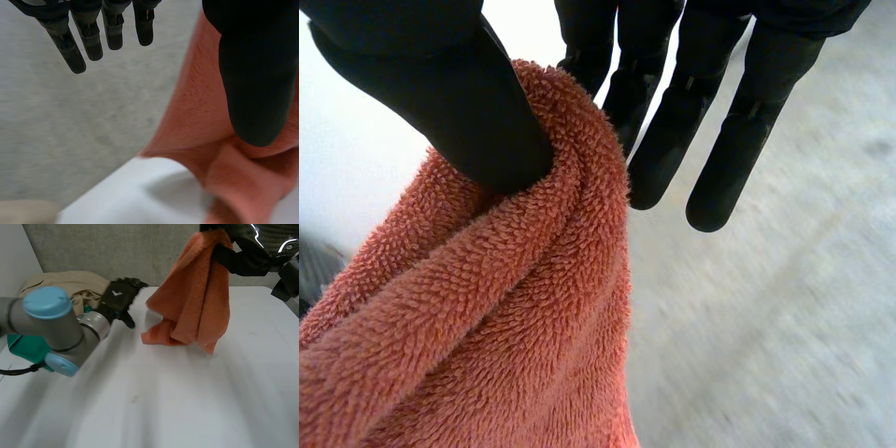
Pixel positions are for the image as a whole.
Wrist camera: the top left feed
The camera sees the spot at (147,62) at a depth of 692 mm.
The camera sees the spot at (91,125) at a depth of 557 mm.
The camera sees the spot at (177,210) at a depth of 275 mm.
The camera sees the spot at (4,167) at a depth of 438 mm.
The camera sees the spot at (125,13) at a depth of 668 mm.
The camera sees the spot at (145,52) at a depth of 694 mm.
